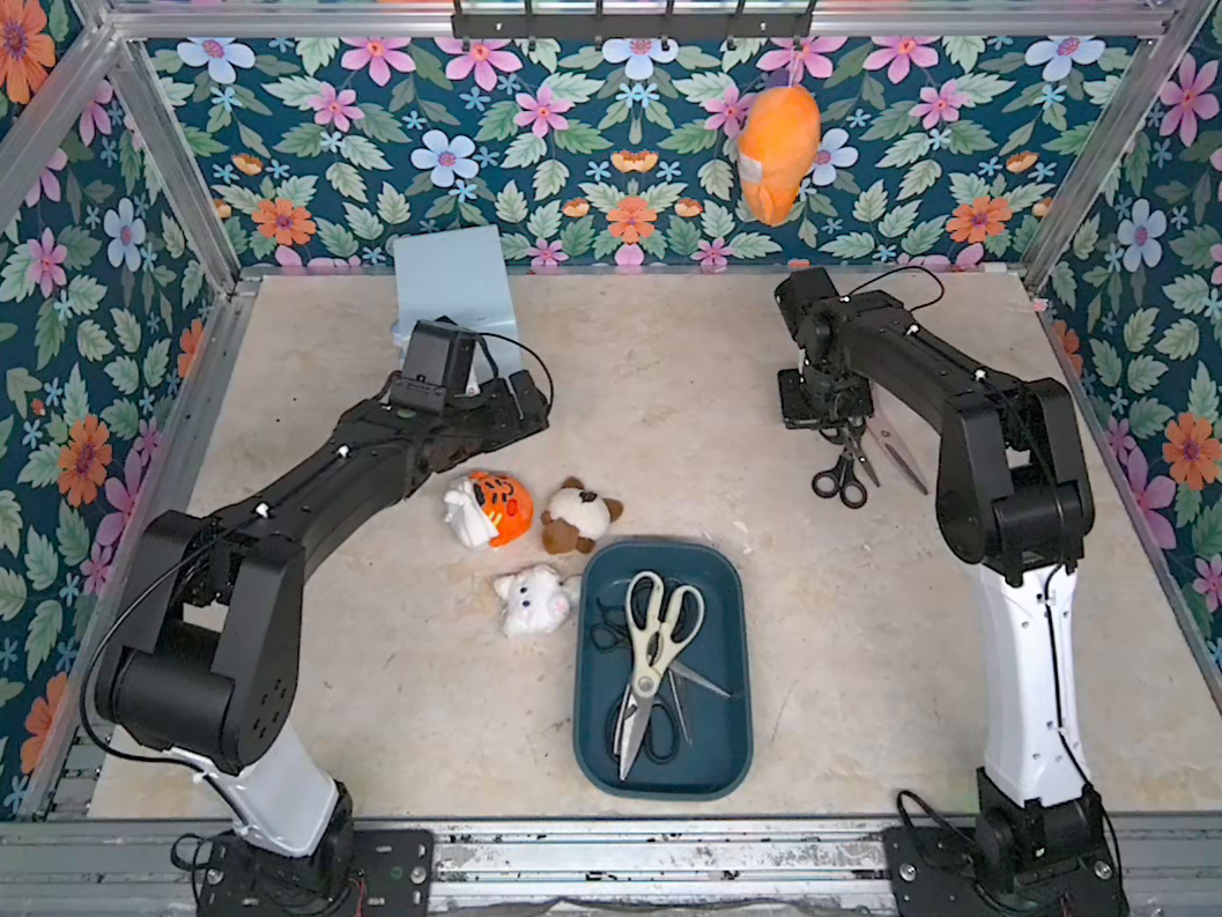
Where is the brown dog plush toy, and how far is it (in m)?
(575, 518), 0.942 m
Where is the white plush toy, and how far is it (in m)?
(538, 600), 0.879 m
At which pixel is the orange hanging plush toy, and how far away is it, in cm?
(780, 128), 98.5 cm
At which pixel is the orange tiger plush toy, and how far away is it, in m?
(488, 510), 0.926 m
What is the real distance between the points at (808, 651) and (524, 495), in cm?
35.2
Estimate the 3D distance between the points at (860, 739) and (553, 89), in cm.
80.0
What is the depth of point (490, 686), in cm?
86.4
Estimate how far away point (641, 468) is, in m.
1.025
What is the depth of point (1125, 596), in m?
0.928
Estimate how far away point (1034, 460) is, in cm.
66.5
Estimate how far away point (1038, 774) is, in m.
0.644
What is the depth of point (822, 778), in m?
0.809
